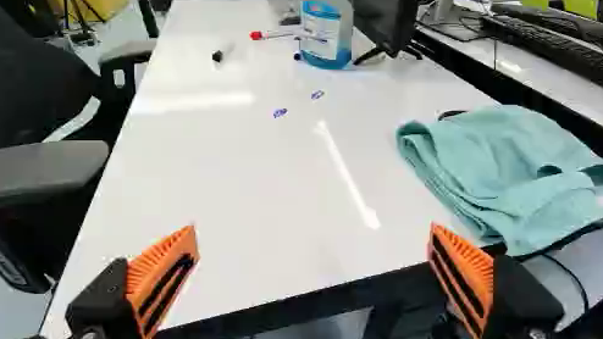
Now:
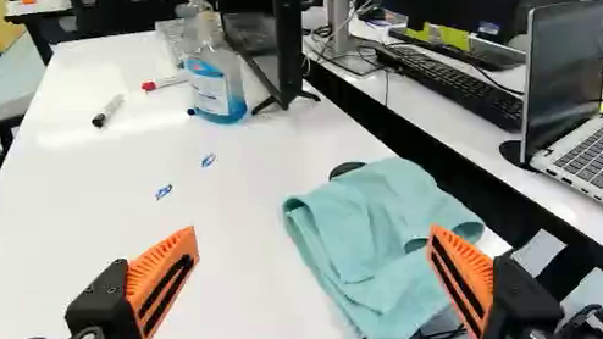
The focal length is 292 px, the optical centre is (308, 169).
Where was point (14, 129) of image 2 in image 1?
[137, 65]
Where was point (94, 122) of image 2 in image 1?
[214, 56]
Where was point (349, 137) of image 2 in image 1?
[459, 88]
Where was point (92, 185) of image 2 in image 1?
[219, 100]
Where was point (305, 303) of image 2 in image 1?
[426, 209]
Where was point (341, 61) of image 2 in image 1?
[440, 28]
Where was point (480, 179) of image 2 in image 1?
out of view
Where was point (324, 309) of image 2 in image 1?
[446, 217]
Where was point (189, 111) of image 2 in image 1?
[296, 56]
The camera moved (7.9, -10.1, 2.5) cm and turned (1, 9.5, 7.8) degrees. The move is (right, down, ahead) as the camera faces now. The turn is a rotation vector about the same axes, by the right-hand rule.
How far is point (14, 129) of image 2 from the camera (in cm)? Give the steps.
In image 1: (137, 65)
Lens distortion: too large to triangulate
Depth by eye ≈ 70.5 cm
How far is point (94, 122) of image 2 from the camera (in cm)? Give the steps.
In image 1: (214, 56)
Lens distortion: small
Without the rotation = (214, 56) rotated by (-1, -9.5, -7.8) degrees = (142, 72)
Parallax in y = 72 - 122 = -50 px
Pixels from centre = 72 - 169 = -97 px
Depth = (focal length · move down - pixels from centre · move ahead) / parallax = (292 · (-10.1) - (-97) · 2.5) / (-50) = (-2949.2 - (-242.5)) / (-50) = -2706.7 / (-50) = 54.1 cm
